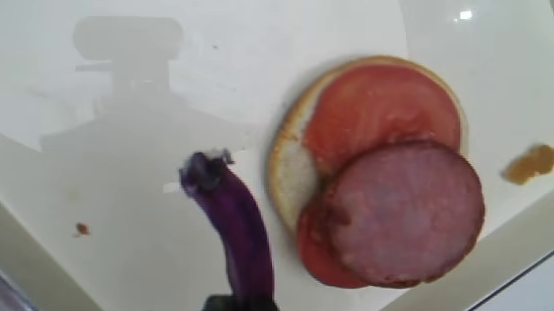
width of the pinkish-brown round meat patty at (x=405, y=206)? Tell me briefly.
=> Looks like 61 millimeters.
